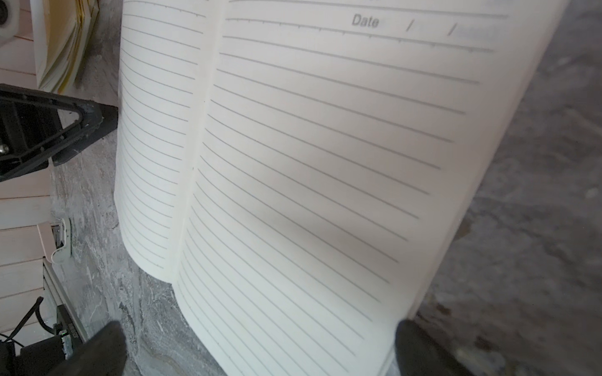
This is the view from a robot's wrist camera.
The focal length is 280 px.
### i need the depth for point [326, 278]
Roughly 124 mm from the viewpoint.

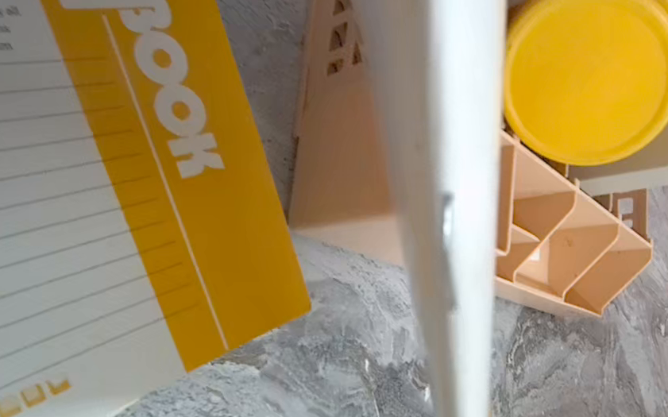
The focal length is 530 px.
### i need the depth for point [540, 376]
Roughly 453 mm from the viewpoint.

